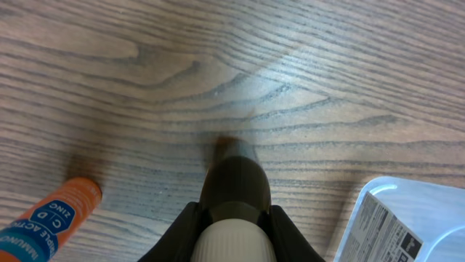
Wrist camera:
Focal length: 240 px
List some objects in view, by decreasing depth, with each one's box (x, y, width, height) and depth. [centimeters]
1. white plastic container: [334, 177, 131, 85]; 19.2 cm
2. orange and blue bottle: [0, 178, 102, 84]; 11.6 cm

